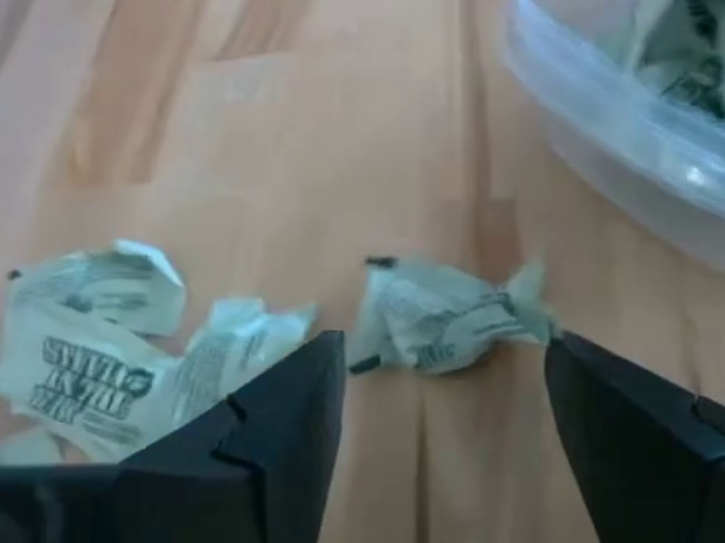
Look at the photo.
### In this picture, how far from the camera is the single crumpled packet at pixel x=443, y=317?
The single crumpled packet at pixel x=443, y=317 sits about 111 mm away.

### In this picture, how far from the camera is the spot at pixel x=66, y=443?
The spot at pixel x=66, y=443 sits about 135 mm away.

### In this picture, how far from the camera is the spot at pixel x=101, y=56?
The spot at pixel x=101, y=56 sits about 208 mm away.

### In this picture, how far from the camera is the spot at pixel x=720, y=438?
The spot at pixel x=720, y=438 sits about 62 mm away.

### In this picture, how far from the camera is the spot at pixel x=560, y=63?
The spot at pixel x=560, y=63 sits about 90 mm away.

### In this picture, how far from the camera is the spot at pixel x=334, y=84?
The spot at pixel x=334, y=84 sits about 167 mm away.

